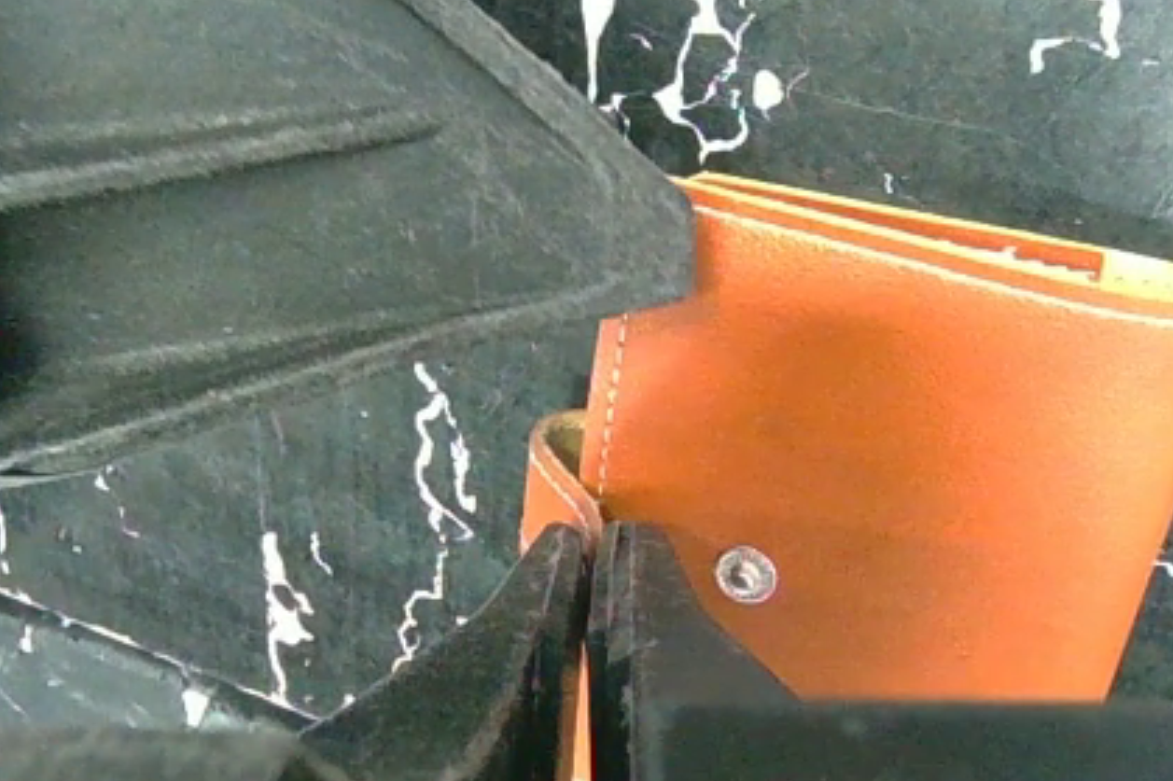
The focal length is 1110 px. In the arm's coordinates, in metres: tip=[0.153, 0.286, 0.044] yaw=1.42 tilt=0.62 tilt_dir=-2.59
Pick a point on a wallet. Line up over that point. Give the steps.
Wallet: at (933, 463)
Spot straight below the gripper: (617, 519)
Offset right in the picture ≈ 0.041 m
Offset up in the picture ≈ 0.015 m
Picture right, in the arm's axes = (cos(yaw), sin(yaw)) = (cos(1.42), sin(1.42)) = (0.150, 0.989)
Picture up, in the arm's axes = (-sin(yaw), cos(yaw)) = (-0.989, 0.150)
Move = offset right · picture right + offset up · picture up = 0.041 · (0.150, 0.989) + 0.015 · (-0.989, 0.150) = (-0.009, 0.043) m
Goal = tip + move = (0.153, 0.286) + (-0.009, 0.043) = (0.144, 0.329) m
Length of the move = √((-0.009)² + 0.043²) = 0.044 m
Lined up to begin with (within 0.02 m)? 0.044 ≥ 0.02, so no
